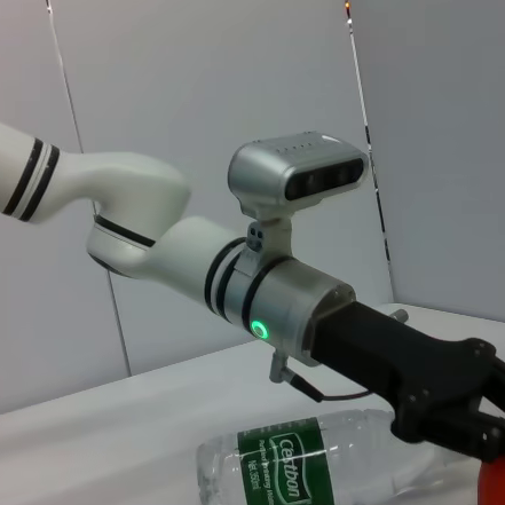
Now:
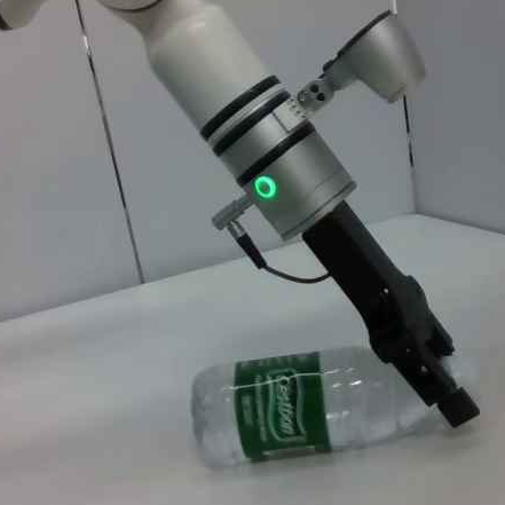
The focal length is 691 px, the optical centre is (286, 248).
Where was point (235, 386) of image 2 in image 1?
[240, 454]
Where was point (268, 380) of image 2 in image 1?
[272, 446]
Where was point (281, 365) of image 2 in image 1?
[282, 431]
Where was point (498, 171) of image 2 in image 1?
[469, 258]
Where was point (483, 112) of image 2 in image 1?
[452, 204]
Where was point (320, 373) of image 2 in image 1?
[321, 436]
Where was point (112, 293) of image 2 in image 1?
[101, 386]
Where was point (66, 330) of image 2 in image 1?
[58, 422]
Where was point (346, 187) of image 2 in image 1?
moved
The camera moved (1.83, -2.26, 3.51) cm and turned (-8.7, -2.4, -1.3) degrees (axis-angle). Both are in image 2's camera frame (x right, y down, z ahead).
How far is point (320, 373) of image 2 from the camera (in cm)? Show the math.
In image 1: (321, 436)
Lens distortion: small
With the camera's turn undone = (321, 436) rotated by (8.7, 2.4, 1.3) degrees = (346, 328)
Disparity in y = 328 - 373 = -45 px
Pixels from centre = 328 - 248 = 80 px
Depth = (focal length · move down - pixels from centre · move ahead) / disparity = (691 · (-2.26) - 80 · 3.51) / (-45) = (-1561.66 - 280.8) / (-45) = -1842.46 / (-45) = 40.9 cm
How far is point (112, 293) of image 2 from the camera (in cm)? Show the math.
In image 1: (101, 386)
Lens distortion: small
With the camera's turn undone = (101, 386) rotated by (8.7, 2.4, 1.3) degrees = (133, 275)
Disparity in x = 133 - 112 = 21 px
Pixels from centre = 133 - 286 = -153 px
Depth = (focal length · move right - pixels from centre · move ahead) / disparity = (691 · 1.83 - (-153) · 3.51) / 21 = (1264.53 - (-537.03)) / 21 = 1801.56 / 21 = 85.8 cm
